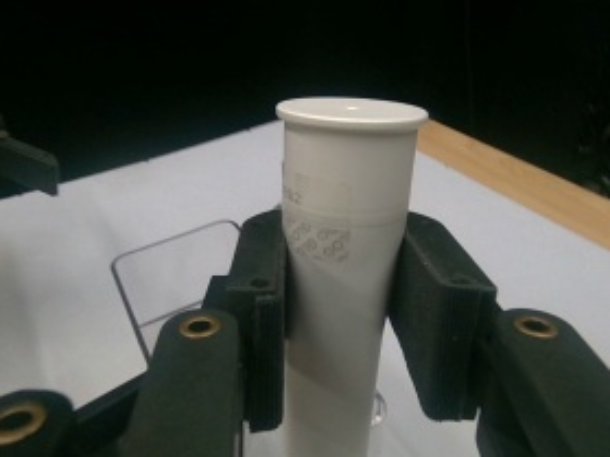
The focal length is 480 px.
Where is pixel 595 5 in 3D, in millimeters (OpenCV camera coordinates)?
(815, -627, 1348)

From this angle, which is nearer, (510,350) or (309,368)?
(510,350)

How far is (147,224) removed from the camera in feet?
1.353

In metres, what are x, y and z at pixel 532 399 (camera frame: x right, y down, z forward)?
(0.027, 0.021, 0.058)

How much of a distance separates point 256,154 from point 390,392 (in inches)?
12.38

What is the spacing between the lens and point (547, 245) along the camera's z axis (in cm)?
37.4

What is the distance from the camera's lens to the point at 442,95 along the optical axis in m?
1.392

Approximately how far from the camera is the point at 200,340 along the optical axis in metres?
0.064

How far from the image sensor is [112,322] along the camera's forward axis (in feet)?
1.048

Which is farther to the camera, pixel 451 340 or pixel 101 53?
pixel 101 53

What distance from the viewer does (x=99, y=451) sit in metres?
0.060

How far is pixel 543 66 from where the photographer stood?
4.718 ft

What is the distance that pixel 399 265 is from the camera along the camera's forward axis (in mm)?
95

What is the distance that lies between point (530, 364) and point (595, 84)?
175.5 centimetres

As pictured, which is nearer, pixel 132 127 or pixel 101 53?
pixel 101 53

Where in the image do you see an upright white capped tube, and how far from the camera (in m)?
(346, 254), 0.088 m

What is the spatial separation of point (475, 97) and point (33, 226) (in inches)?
54.33

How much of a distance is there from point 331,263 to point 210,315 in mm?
28
